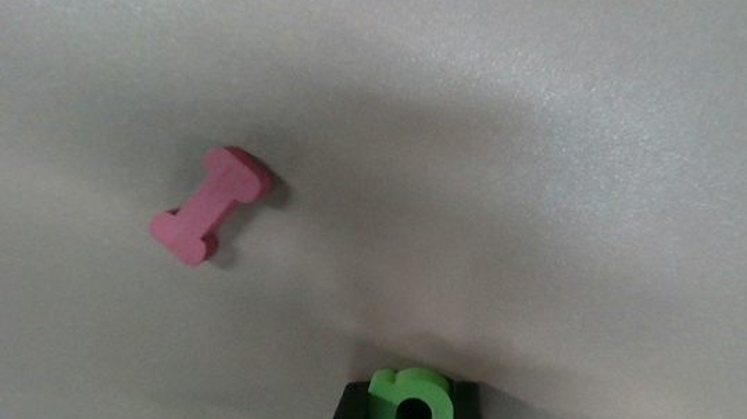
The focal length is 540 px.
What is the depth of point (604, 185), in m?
0.147
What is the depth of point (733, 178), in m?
0.147
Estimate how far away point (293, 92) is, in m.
0.143
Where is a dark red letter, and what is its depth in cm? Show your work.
Pixel: (208, 206)
Endpoints: (169, 250), (253, 156)
Span in pixels = √((253 − 169)² + (250 − 156)²) = 126 px
Actual span ≈ 3.4 cm
Depth = focal length × actual span ÷ span in pixels = 540 × 3.4 ÷ 126 = 14.6 cm
